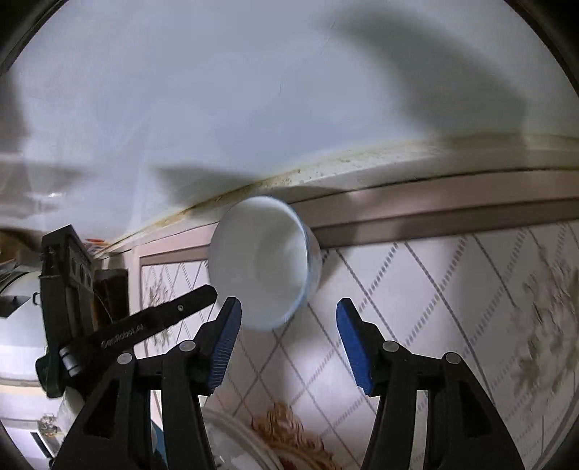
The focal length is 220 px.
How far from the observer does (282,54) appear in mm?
71

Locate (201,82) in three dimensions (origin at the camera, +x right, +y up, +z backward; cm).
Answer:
(-4.3, 8.0, -8.2)

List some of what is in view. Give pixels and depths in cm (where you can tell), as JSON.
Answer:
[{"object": "white appliance", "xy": [18, 325]}, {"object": "brown border strip", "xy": [452, 213], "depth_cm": 15.8}]

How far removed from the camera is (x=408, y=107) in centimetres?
10.1

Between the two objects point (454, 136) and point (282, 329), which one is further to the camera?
point (282, 329)

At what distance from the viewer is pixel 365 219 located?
203 millimetres

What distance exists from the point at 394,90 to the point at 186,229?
0.34 m

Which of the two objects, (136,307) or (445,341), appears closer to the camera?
(445,341)

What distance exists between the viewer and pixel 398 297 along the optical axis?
0.18 m

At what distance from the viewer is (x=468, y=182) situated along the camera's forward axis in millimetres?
148

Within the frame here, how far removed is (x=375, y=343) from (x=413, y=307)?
12.1cm

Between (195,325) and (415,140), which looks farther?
(195,325)

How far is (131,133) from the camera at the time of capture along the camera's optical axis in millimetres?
107

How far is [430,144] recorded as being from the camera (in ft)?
0.44

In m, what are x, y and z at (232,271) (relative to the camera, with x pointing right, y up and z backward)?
(-0.062, -0.030, -0.237)

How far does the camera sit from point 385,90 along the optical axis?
0.296 ft

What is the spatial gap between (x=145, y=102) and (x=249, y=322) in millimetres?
190

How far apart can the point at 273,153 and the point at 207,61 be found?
9.7cm
